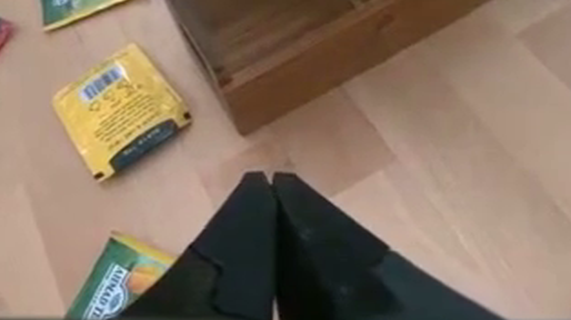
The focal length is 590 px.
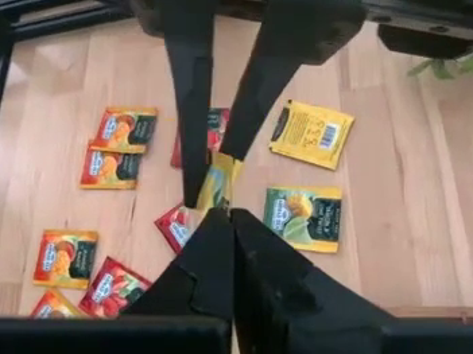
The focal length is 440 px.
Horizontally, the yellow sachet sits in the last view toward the right.
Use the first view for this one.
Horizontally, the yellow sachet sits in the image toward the left.
